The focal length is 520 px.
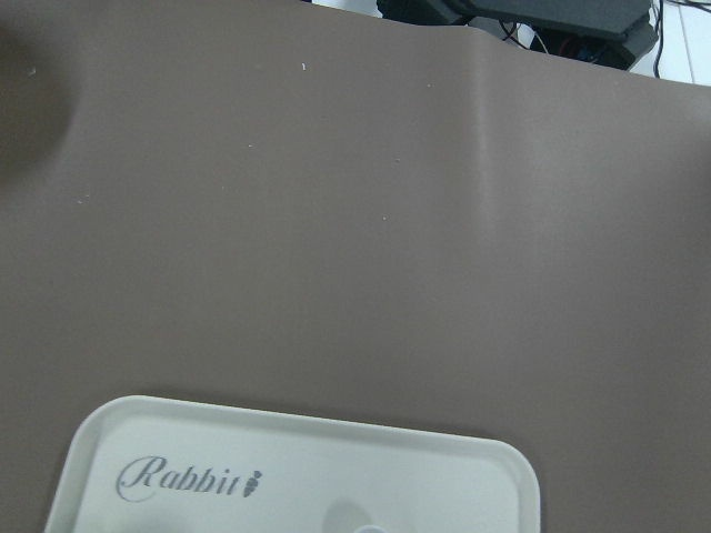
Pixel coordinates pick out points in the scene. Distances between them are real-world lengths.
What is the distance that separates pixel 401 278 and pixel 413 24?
290 mm

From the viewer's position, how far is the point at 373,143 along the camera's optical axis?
44.2 centimetres

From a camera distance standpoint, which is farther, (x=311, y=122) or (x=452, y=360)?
(x=311, y=122)

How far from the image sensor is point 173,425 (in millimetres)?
338

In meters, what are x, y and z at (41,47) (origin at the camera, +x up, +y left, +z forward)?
(0.181, 0.255, 0.417)

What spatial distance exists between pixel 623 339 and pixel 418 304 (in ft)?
0.570

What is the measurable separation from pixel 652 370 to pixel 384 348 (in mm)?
221

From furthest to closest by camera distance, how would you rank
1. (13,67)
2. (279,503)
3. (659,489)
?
(13,67), (659,489), (279,503)

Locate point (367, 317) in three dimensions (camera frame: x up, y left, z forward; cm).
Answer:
(-3.6, -0.8, 38.8)

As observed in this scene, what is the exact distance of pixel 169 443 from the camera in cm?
33.4

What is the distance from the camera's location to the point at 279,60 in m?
0.454

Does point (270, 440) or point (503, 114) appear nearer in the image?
point (270, 440)

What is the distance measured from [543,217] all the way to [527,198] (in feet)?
0.071

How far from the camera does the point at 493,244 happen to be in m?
0.429

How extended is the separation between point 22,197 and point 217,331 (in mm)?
173

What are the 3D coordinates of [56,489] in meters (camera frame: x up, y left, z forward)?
(-0.134, 0.183, 0.314)

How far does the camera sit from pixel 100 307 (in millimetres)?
356

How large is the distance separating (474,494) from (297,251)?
216mm

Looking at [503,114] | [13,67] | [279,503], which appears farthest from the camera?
[503,114]

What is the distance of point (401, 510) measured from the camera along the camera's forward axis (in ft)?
1.131

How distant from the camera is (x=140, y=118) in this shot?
0.411 metres

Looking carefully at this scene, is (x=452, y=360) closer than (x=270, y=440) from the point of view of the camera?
No

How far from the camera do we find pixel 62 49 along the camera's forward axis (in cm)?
42.0
